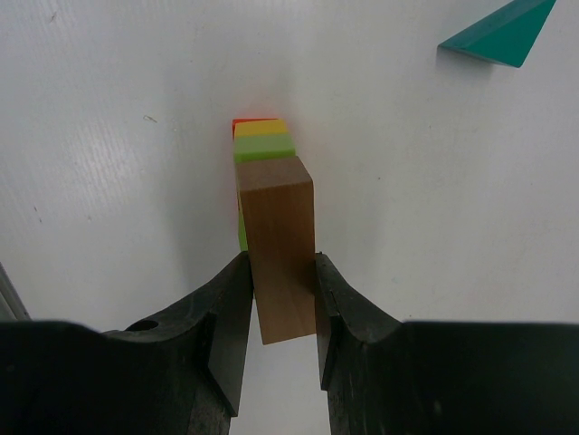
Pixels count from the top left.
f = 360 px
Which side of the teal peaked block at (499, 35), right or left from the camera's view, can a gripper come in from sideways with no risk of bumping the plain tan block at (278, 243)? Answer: right
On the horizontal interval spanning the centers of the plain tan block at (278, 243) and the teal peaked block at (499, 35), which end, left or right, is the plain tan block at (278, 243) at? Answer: left
